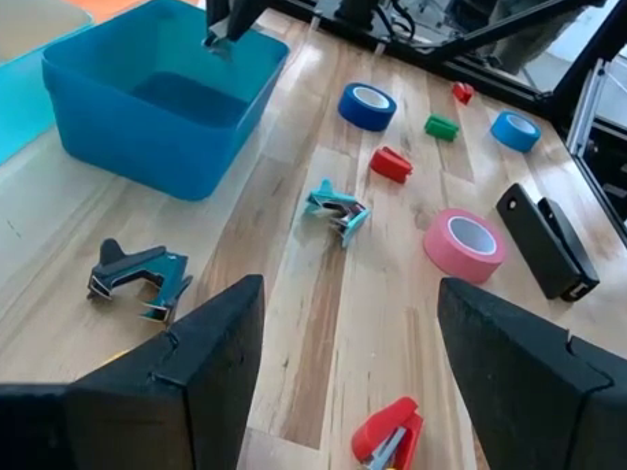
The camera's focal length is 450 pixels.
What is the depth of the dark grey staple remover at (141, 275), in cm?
23.3
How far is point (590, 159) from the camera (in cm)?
75.6
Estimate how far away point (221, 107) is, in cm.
42.1
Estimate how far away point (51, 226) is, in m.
0.260
